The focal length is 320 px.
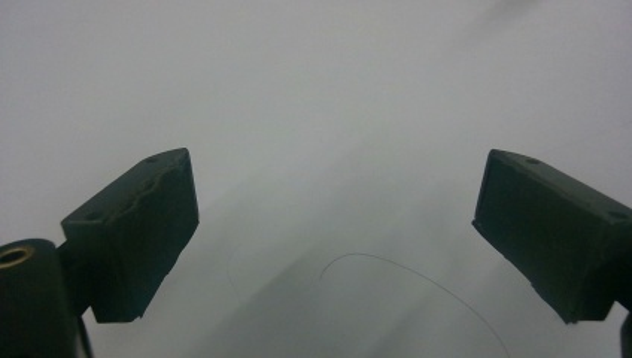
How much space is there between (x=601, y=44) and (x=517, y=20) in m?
0.048

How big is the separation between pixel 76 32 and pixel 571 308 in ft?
1.073

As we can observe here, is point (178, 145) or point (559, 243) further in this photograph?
point (178, 145)

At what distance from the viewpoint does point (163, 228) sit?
0.077m

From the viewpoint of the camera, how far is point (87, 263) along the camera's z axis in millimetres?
62

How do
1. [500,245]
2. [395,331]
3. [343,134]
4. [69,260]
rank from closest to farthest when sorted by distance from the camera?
1. [69,260]
2. [500,245]
3. [395,331]
4. [343,134]

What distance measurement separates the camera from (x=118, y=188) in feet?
0.236

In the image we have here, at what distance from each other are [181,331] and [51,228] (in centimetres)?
8.2

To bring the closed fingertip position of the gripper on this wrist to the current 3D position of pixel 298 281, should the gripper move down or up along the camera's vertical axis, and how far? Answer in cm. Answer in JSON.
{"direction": "down", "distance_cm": 4.3}

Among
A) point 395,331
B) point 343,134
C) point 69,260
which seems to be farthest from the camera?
point 343,134

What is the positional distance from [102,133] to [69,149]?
1.8 centimetres

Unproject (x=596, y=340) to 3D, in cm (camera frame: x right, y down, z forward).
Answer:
(9.0, 5.2, 10.3)

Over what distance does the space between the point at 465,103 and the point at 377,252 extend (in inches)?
3.82

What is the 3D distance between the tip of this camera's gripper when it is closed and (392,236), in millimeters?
44

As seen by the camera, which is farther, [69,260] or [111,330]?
[111,330]

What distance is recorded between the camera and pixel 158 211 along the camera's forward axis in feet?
0.249

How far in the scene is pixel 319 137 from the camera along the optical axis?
16.3 centimetres

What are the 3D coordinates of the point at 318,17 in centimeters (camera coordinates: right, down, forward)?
(0.1, -11.6, 23.0)

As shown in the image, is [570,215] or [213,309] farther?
[213,309]

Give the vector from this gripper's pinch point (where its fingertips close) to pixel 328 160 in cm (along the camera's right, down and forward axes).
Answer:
(0.1, -0.4, 4.7)

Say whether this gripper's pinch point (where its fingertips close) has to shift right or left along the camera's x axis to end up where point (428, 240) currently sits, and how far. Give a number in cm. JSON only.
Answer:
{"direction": "right", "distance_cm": 4.0}

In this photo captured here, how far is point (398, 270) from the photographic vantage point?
0.399 ft

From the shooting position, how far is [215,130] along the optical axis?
17.2 centimetres

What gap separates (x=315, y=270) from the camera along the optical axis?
0.124m

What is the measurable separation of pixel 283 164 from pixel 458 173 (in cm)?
8.0

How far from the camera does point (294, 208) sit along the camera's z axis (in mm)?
141

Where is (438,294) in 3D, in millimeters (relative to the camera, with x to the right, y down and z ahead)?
(44, 41, 115)
